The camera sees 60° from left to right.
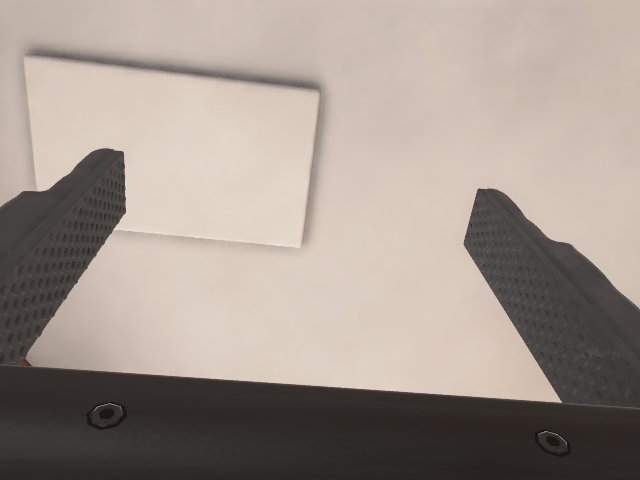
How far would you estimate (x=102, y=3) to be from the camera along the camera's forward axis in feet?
0.77

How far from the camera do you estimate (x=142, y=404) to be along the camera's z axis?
2.83 inches

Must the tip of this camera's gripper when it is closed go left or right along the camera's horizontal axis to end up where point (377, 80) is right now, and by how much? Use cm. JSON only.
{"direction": "right", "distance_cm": 3.3}

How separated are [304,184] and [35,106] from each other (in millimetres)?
125

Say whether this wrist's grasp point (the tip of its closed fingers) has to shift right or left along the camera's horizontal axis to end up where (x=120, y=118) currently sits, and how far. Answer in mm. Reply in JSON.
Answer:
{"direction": "left", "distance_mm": 84}

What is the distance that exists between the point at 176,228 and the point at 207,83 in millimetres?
73

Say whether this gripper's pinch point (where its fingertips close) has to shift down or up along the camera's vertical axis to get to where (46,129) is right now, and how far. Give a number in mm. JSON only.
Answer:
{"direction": "up", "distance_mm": 35}

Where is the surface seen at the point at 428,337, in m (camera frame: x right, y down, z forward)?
(0.061, 0.055, 0.315)

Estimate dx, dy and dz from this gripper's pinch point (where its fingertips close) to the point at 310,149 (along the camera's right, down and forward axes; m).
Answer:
(0.002, -0.027, 0.052)

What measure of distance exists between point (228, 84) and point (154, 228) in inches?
3.19

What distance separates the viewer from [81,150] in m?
0.26

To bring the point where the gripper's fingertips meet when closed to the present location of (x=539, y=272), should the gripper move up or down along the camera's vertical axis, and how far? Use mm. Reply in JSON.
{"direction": "down", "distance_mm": 24}

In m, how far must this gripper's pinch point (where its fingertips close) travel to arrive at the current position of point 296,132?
0.06

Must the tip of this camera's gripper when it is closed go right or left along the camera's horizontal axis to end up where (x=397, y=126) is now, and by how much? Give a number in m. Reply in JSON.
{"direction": "right", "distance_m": 0.043}

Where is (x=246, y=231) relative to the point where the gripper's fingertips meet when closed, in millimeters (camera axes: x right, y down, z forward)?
(-30, 11, 70)

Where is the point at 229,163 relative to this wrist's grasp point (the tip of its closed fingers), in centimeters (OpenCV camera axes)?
(-3.6, -2.1, 5.4)

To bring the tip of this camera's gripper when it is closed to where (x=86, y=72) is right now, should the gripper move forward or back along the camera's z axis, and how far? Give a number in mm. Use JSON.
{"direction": "forward", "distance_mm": 35}

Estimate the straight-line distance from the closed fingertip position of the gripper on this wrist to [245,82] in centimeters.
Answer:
7.2

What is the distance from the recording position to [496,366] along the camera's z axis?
325 millimetres

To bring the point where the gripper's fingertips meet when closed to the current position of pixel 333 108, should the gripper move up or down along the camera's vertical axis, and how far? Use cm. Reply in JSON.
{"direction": "up", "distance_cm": 4.6}
